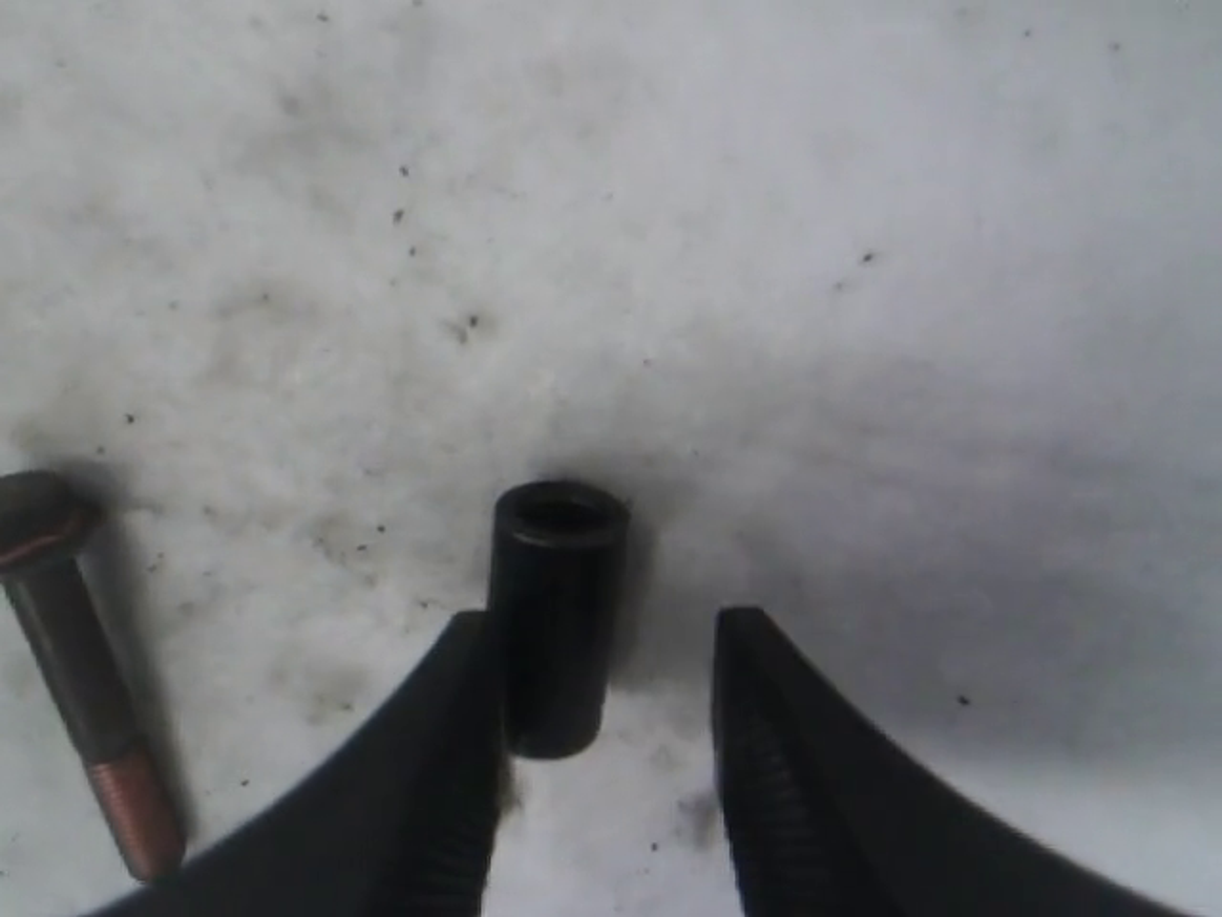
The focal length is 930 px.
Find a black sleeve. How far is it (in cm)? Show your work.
Position in the image: (560, 621)
Opposite edges: (544, 760), (564, 480)
Apparent span = √((564 − 544)² + (760 − 480)²) = 281 px
Physical span ≈ 3.8 cm
Depth = focal length × physical span ÷ apparent span = 930 × 3.8 ÷ 281 = 12.6 cm
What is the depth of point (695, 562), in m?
0.129
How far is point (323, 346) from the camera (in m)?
0.128
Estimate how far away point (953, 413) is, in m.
0.116
